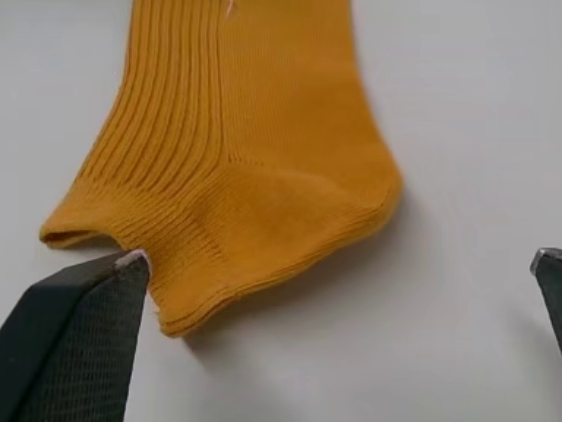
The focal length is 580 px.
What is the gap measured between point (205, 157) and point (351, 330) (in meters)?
0.061

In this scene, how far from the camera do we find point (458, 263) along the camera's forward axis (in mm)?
136

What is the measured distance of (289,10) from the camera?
0.644 feet

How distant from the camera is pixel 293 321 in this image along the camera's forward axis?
0.428 ft

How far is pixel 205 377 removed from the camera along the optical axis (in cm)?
12.3

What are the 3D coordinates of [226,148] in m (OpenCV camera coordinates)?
(-0.015, -0.017, 0.156)

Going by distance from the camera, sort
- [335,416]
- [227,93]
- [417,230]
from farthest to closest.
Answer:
[227,93] > [417,230] > [335,416]

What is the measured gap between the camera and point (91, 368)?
7.6 centimetres

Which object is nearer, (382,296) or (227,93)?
(382,296)

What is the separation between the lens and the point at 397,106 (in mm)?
170

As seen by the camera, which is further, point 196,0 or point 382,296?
point 196,0

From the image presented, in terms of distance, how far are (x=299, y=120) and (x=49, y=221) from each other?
0.072 m

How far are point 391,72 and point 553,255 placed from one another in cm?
9.7

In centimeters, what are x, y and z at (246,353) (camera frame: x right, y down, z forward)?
(-0.7, 3.1, 12.6)

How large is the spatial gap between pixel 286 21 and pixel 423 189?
3.17 inches

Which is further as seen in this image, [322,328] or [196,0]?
[196,0]

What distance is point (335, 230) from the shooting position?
0.432ft

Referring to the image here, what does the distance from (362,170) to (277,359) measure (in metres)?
0.054

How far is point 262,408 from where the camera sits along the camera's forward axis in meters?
0.119

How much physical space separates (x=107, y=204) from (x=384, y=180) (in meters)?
0.071

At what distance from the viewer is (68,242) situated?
0.476 ft

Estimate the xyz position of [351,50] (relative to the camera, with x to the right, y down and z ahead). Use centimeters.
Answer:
(2.3, -5.2, 18.4)

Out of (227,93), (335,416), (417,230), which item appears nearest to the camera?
(335,416)
